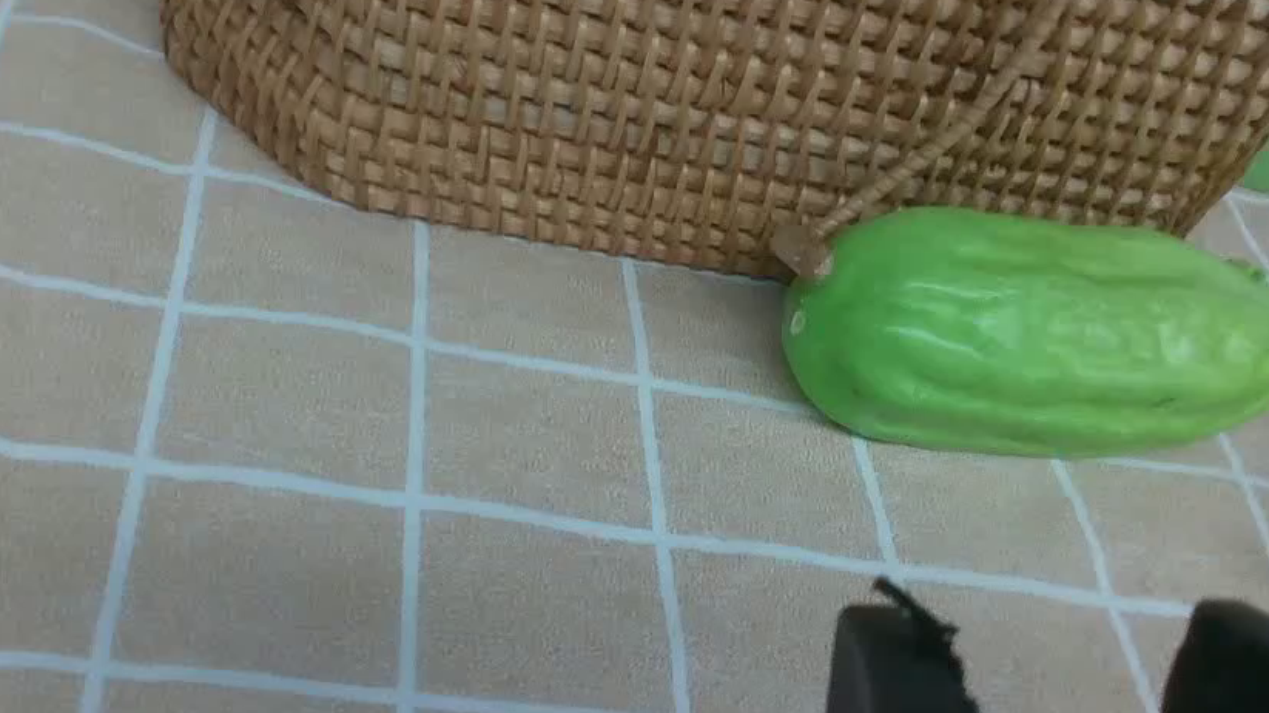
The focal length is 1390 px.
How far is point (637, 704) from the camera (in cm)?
22.7
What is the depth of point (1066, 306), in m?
0.269
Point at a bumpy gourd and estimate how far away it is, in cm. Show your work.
Position in the image: (993, 334)
Edges: (1045, 454), (1070, 225)
Size in the image = √((1070 − 1045)² + (454 − 225)²) = 230 px
True size ≈ 4.7 cm
Distance from the camera = focal length × true size ÷ size in the image = 1390 × 4.7 ÷ 230 = 28.4 cm
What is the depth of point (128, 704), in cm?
20.1
